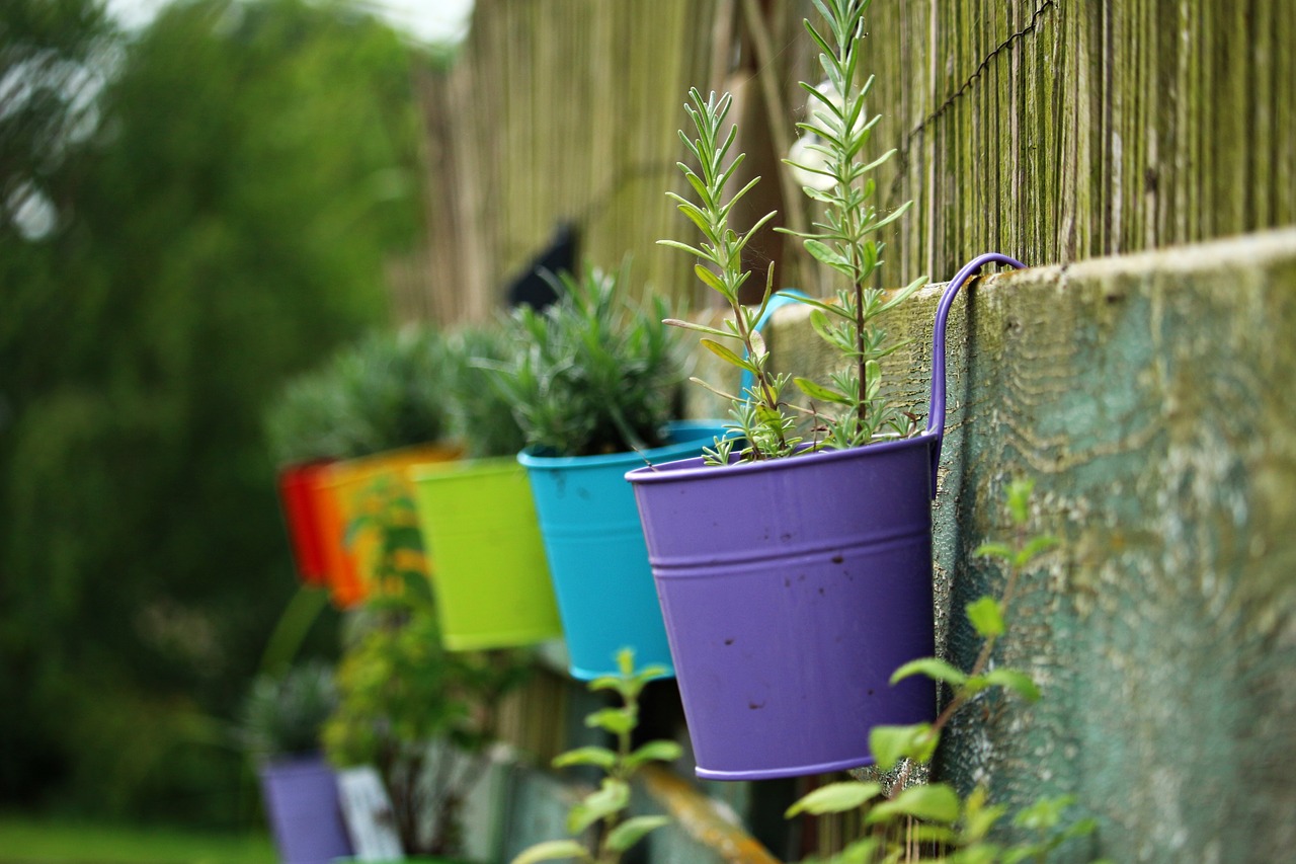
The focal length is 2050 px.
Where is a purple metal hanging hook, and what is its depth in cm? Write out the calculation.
Location: (940, 350)
Opposite edges: (932, 495), (976, 257)
Size in the image = √((976 - 932)² + (495 - 257)²) = 242 px
True size ≈ 8.2 cm
Distance = focal length · true size / size in the image = 2050 · 8.2 / 242 = 69.5 cm
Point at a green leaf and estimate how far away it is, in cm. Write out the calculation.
Location: (834, 798)
Opposite edges: (785, 813), (882, 788)
Size in the image = √((882 - 785)² + (813 - 788)²) = 100 px
True size ≈ 3.1 cm
Distance = focal length · true size / size in the image = 2050 · 3.1 / 100 = 63.5 cm
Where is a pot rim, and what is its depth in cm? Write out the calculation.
Location: (768, 465)
Opposite edges: (626, 477), (940, 439)
Size in the image = √((940 - 626)² + (477 - 439)²) = 316 px
True size ≈ 10.5 cm
Distance = focal length · true size / size in the image = 2050 · 10.5 / 316 = 68.1 cm
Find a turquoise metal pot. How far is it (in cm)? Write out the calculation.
Location: (605, 551)
Opposite edges: (602, 674), (608, 456)
Size in the image = √((608 - 602)² + (674 - 456)²) = 218 px
True size ≈ 9.7 cm
Distance = focal length · true size / size in the image = 2050 · 9.7 / 218 = 91.2 cm
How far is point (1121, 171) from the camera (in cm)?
64.2
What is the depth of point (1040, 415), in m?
0.64
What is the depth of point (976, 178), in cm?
76.5
